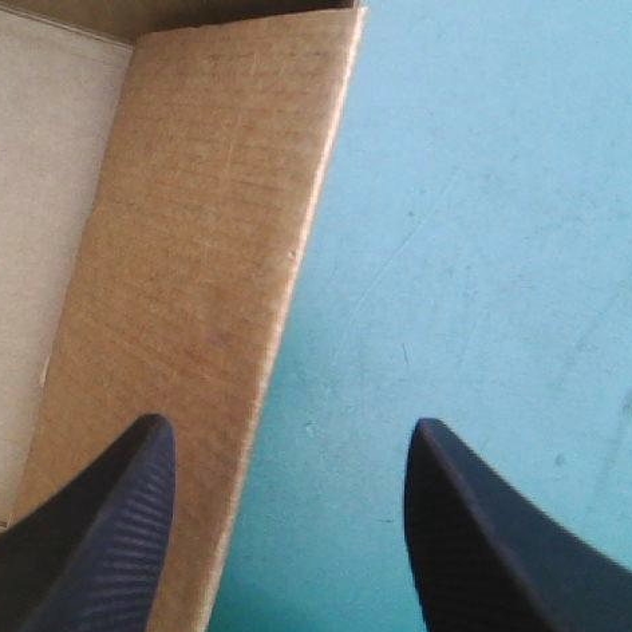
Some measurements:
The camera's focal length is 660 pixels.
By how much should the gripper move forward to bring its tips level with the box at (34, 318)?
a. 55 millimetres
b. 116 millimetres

b

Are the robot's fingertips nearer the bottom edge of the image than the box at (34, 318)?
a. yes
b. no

a

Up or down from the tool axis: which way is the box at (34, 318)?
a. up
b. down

b

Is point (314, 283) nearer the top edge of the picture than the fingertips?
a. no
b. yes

b

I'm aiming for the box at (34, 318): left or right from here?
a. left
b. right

a

